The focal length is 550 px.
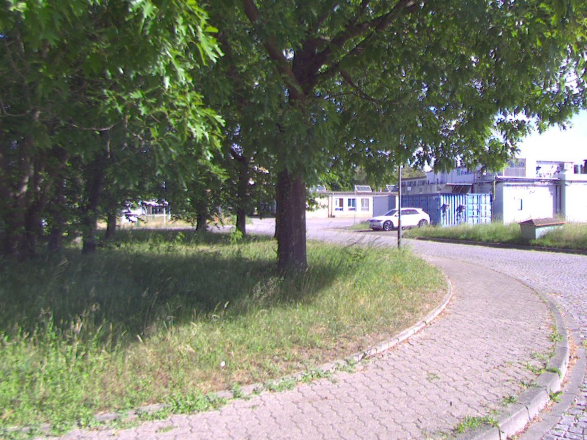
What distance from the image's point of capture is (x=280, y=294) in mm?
7808

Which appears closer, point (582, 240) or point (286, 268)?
point (286, 268)

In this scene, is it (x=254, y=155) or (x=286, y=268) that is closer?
(x=254, y=155)

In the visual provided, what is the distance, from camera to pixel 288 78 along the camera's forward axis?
458cm

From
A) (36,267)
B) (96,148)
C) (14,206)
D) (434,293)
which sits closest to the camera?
(96,148)

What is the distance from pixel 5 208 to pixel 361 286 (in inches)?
293

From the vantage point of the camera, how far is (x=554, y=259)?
15.9 meters

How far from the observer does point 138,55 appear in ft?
10.5

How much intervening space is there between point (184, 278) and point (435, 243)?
17934 mm

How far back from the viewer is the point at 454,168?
814 cm

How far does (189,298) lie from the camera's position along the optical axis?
703 centimetres

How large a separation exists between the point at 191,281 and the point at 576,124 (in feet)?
21.6

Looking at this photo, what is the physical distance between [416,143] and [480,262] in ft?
26.7

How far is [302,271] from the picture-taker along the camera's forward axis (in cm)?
887

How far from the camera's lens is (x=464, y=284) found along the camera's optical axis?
10.1 metres

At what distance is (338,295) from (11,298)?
161 inches

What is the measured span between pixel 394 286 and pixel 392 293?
0.39 meters

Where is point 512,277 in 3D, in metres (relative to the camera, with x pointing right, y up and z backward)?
(4.59, -1.16, -11.37)

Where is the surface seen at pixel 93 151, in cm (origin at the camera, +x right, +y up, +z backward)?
(-160, 53, -452)

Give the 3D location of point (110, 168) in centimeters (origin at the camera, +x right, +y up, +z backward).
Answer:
(-151, 42, -466)

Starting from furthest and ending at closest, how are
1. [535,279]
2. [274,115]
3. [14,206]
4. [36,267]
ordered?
[535,279]
[14,206]
[36,267]
[274,115]

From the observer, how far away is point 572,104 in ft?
24.3

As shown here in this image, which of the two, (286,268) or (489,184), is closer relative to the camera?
(286,268)
